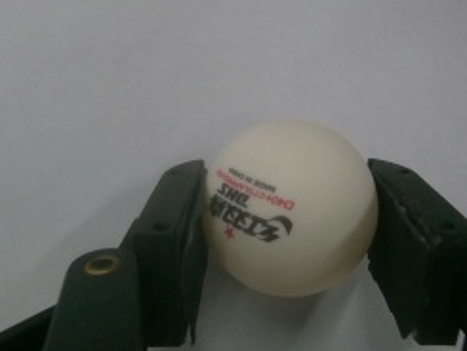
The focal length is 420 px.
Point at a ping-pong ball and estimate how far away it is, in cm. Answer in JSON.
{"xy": [292, 199], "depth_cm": 6.9}
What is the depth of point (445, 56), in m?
0.164
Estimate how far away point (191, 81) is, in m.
0.139
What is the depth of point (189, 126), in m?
0.130
